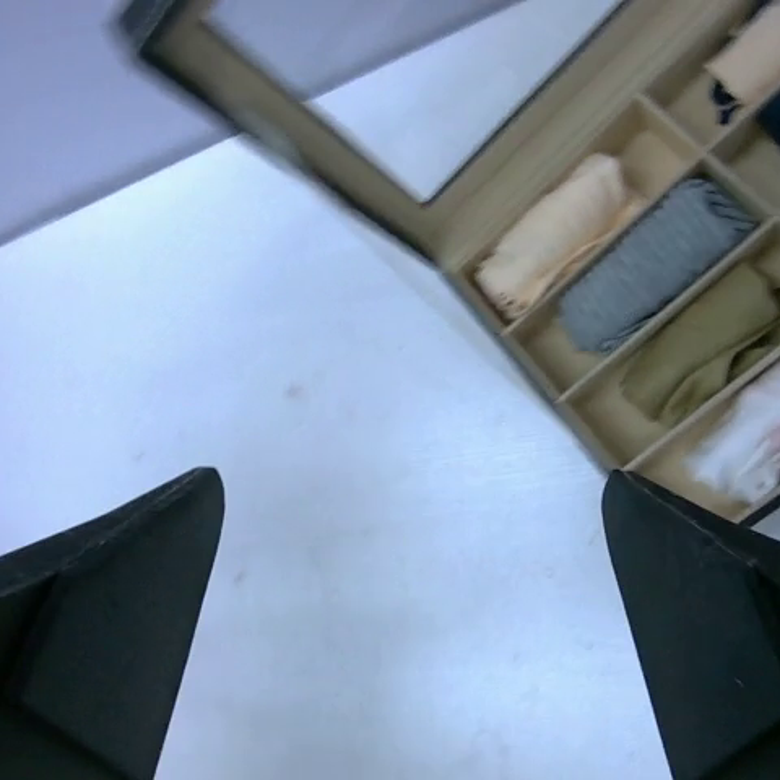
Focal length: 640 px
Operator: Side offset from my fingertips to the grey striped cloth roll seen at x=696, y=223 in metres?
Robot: Something like 0.17 m to the right.
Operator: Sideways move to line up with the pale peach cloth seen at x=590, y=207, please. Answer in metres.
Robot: For the pale peach cloth seen at x=590, y=207: 0.12 m to the right.
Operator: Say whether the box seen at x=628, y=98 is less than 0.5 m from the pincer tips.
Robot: Yes
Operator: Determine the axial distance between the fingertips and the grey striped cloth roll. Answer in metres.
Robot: Estimated 0.23 m.
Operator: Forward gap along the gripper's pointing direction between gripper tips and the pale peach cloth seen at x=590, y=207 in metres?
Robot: Still 0.27 m.
